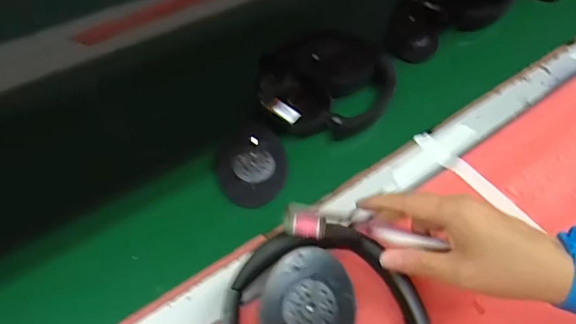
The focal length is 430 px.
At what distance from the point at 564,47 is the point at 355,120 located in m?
0.340

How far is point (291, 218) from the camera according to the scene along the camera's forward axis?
0.314 meters

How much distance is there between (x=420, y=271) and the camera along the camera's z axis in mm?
305

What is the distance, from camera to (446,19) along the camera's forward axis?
604 mm

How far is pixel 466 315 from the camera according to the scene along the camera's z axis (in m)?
0.362

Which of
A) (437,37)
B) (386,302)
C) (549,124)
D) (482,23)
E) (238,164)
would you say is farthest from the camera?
(482,23)

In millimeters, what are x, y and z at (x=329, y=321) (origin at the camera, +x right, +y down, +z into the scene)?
(30, 115, 307)

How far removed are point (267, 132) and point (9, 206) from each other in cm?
58.9

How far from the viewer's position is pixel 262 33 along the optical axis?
0.520m

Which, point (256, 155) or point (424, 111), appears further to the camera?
point (424, 111)

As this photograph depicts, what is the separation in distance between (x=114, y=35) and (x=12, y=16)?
0.767 metres

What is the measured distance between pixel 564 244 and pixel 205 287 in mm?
273

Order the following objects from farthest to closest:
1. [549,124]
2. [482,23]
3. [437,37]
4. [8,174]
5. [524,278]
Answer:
[8,174]
[482,23]
[437,37]
[549,124]
[524,278]

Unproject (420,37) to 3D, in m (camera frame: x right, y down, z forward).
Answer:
(0.172, -0.161, 0.551)

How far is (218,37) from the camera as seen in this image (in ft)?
1.738

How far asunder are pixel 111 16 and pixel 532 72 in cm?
53.7

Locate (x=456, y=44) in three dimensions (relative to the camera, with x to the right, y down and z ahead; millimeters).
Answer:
(235, -164, 594)

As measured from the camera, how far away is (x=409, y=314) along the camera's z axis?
0.329m

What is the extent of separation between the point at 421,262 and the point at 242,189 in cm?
18.4

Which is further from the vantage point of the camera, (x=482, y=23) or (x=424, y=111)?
(x=482, y=23)

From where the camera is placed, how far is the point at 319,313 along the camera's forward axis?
30.8 cm

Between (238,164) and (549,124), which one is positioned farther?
(549,124)

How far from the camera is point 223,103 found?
0.537m
